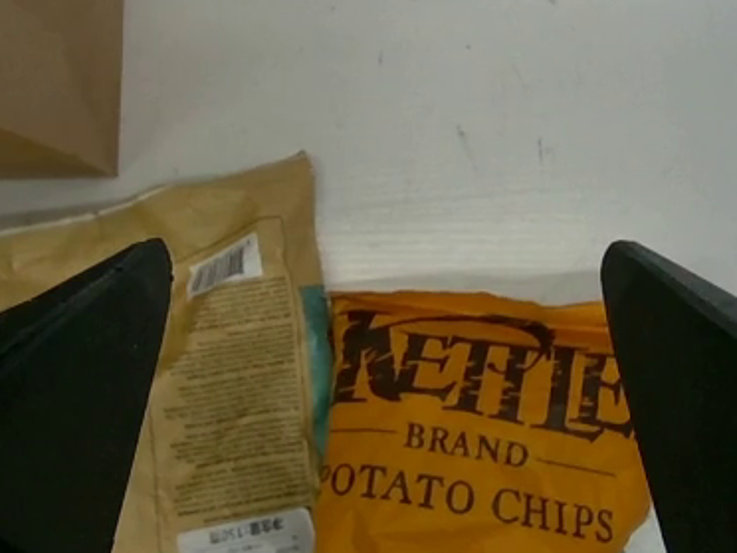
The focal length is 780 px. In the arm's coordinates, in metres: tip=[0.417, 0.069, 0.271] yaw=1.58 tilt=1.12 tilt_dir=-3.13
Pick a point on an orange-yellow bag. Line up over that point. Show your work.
Orange-yellow bag: at (496, 472)
Spot straight below the gripper: (394, 319)
Gap right in the image ≈ 0.042 m
Gap up in the image ≈ -0.063 m
Image right, in the arm's axes = (cos(yaw), sin(yaw)) = (cos(1.58), sin(1.58)) = (-0.009, 1.000)
Image up, in the arm's axes = (-sin(yaw), cos(yaw)) = (-1.000, -0.009)
Move = gap right × image right + gap up × image up = 0.042 × (-0.009, 1.000) + (-0.063) × (-1.000, -0.009) = (0.063, 0.043) m
Target = tip + move = (0.417, 0.069) + (0.063, 0.043) = (0.480, 0.112) m
Length of the move = √(0.063² + 0.043²) = 0.076 m
Lined up already (within 0.02 m)? 0.076 ≥ 0.02, so no
